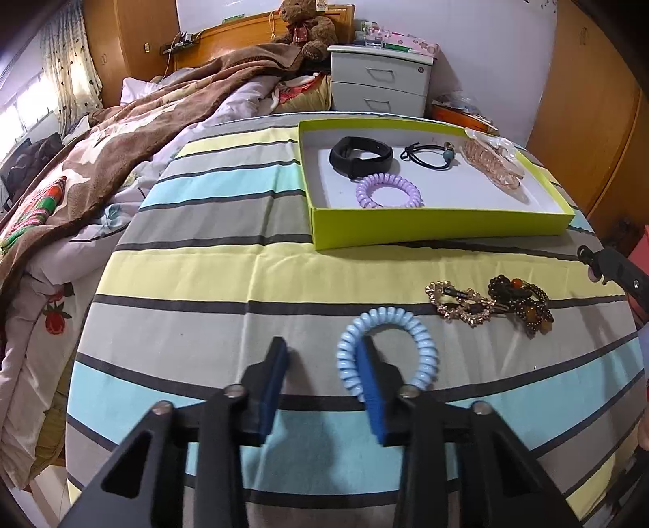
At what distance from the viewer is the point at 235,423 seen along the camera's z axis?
0.07 meters

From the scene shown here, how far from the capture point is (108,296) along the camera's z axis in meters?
0.14

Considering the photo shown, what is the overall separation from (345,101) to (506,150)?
2.862 ft

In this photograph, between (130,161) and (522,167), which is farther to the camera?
(130,161)

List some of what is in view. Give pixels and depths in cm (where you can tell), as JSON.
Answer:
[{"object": "purple spiral tie", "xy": [390, 191]}, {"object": "black elastic", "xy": [430, 156], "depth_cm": 23.2}, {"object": "black band", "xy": [362, 156]}, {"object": "brown blanket", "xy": [121, 142]}, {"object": "lime green tray", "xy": [438, 228], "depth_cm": 15.2}, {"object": "gold rhinestone clip", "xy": [458, 303], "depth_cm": 13.7}]

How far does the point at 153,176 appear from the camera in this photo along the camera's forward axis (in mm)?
369

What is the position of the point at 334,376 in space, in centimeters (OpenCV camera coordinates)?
(0.7, 4.8, 11.9)

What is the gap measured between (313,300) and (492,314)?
117mm

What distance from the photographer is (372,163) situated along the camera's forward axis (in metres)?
0.19

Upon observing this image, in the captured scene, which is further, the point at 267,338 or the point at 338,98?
the point at 338,98

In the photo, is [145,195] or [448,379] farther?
[145,195]

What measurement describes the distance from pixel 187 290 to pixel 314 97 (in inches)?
37.69

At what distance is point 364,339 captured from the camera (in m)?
0.12

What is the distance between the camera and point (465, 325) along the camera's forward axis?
0.13 meters

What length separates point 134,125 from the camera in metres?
0.58

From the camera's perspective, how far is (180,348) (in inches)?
4.94

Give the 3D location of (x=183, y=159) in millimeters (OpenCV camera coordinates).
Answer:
(-172, -152, 253)

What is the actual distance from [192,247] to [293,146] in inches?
6.21
